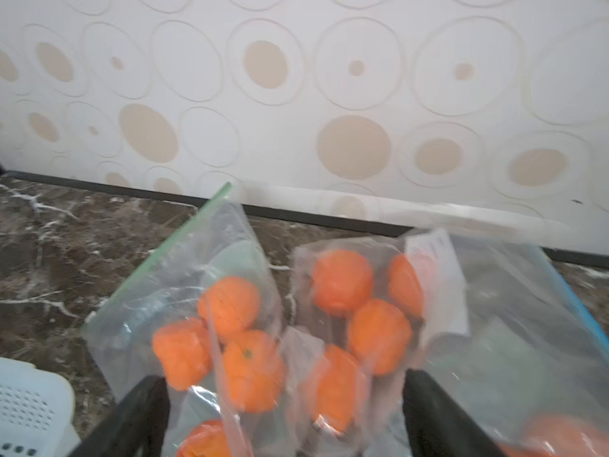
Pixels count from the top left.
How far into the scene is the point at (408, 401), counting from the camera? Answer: 0.096 meters
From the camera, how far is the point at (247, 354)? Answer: 0.322 meters
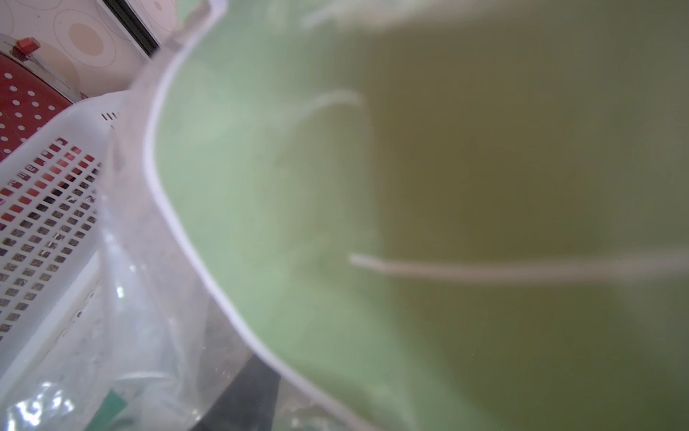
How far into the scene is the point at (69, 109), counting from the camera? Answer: 0.294 meters
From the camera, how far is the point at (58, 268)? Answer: 0.284 meters
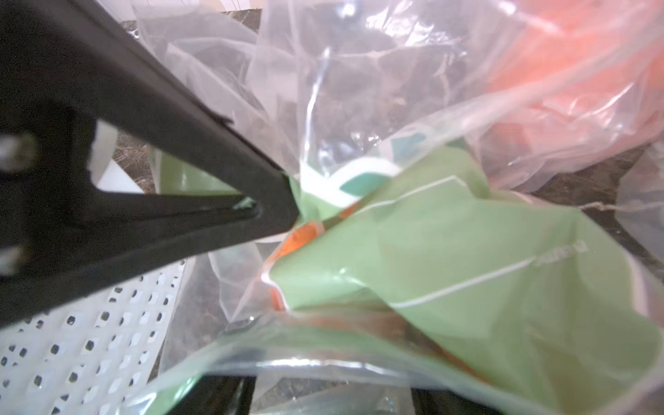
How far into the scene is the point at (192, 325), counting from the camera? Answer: 0.163 meters
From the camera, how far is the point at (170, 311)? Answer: 0.169 meters
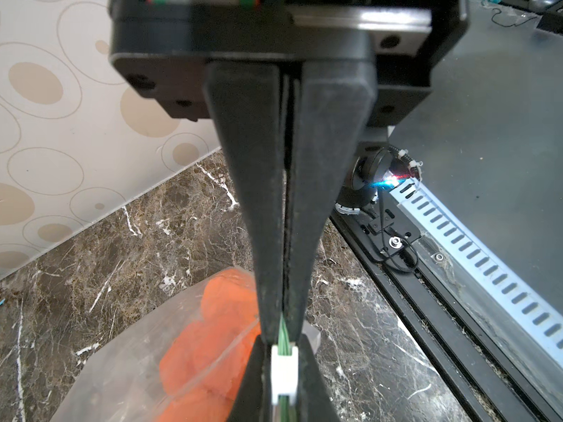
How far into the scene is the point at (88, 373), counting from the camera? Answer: 0.331 meters
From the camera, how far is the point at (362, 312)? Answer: 0.287 meters
